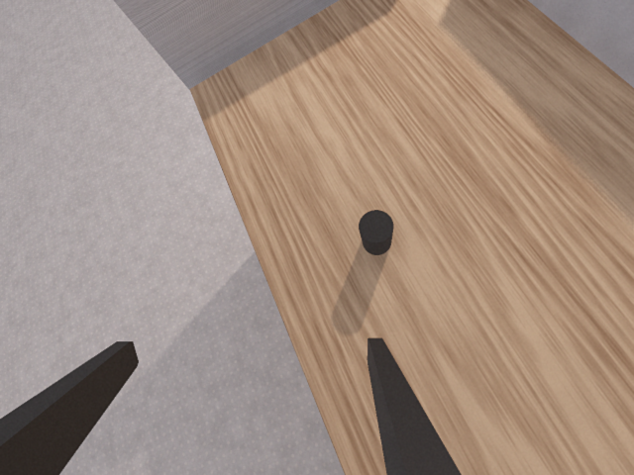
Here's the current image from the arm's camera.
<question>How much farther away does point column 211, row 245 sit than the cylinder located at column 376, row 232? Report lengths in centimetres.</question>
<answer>107.6 cm behind.</answer>
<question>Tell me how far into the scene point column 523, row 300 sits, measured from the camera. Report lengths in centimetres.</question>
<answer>About 34.9 cm from the camera.</answer>
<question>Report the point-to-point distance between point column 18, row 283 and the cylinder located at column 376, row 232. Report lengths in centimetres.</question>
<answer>Looks like 224.8 cm.</answer>
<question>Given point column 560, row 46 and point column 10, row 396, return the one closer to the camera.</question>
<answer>Point column 560, row 46 is closer to the camera.</answer>
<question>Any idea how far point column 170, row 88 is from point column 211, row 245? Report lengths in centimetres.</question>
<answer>Around 114.2 cm.</answer>
